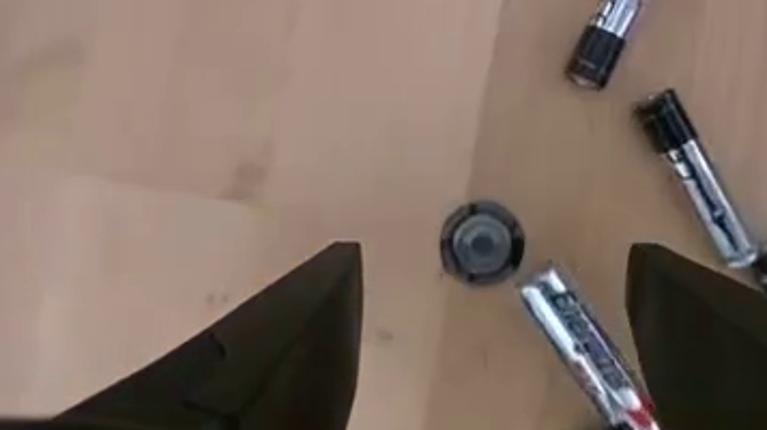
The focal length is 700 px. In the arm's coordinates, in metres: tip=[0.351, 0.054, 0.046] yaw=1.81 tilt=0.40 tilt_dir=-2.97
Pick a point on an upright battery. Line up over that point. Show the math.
Upright battery: pixel (484, 241)
Spot straight below the gripper: (490, 248)
Offset right in the image ~ -0.002 m
Offset up in the image ~ 0.001 m
Image right, in the arm's axes = (cos(yaw), sin(yaw)) = (cos(1.81), sin(1.81)) = (-0.237, 0.972)
Image up, in the arm's axes = (-sin(yaw), cos(yaw)) = (-0.972, -0.237)
Move = offset right * image right + offset up * image up = -0.002 * (-0.237, 0.972) + 0.001 * (-0.972, -0.237) = (0.000, -0.002) m
Target = tip + move = (0.351, 0.054) + (0.000, -0.002) = (0.351, 0.052) m
Distance to move = sqrt(0.000**2 + (-0.002)**2) = 0.002 m
Lined up already (within 0.02 m)? 0.002 < 0.02, so yes
